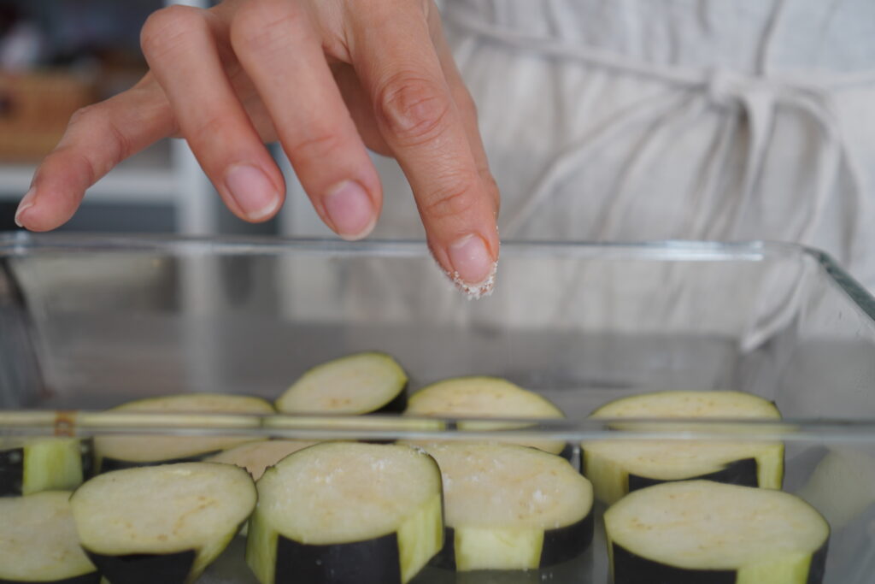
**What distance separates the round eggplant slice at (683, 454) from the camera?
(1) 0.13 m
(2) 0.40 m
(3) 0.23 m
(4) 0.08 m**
2

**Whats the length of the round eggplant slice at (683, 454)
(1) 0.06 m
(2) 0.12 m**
1

